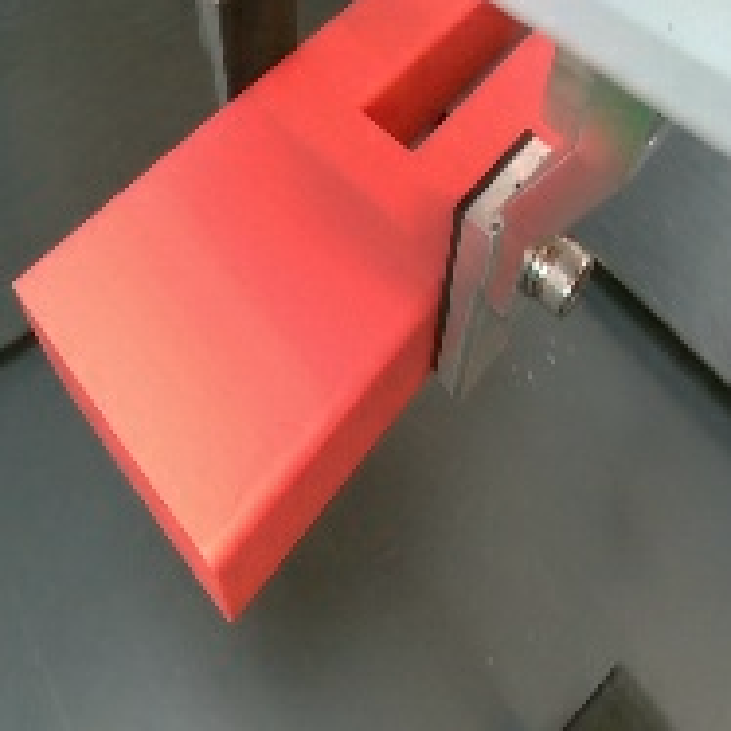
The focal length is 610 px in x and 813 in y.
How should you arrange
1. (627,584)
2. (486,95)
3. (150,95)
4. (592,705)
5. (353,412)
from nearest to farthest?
(353,412), (486,95), (592,705), (627,584), (150,95)

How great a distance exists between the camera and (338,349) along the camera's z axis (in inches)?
4.63

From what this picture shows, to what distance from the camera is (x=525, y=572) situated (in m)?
0.221

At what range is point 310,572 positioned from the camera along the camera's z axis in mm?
214

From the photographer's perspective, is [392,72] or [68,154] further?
[68,154]

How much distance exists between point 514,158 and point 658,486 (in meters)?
0.164

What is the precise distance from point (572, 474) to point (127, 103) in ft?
0.698

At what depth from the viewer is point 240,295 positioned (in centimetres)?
12.2

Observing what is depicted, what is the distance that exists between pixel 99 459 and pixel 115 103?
4.34 inches

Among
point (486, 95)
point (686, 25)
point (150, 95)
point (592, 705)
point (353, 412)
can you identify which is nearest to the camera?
point (686, 25)

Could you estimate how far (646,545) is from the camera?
0.757ft

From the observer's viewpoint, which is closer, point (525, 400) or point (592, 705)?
point (592, 705)

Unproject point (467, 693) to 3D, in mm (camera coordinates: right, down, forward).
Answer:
(33, 80, 201)

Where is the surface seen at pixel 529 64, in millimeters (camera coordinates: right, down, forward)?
(42, -58, 158)

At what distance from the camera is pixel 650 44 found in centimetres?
6.4

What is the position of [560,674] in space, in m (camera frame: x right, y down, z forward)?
(0.065, 0.077, 0.207)

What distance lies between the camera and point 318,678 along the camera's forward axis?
7.81 inches

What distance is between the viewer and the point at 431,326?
0.129 m

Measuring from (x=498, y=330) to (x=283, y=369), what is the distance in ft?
0.153

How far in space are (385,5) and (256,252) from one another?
2.96 inches

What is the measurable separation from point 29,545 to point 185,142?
0.437 ft

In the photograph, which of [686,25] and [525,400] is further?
[525,400]

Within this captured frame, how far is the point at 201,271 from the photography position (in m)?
0.125
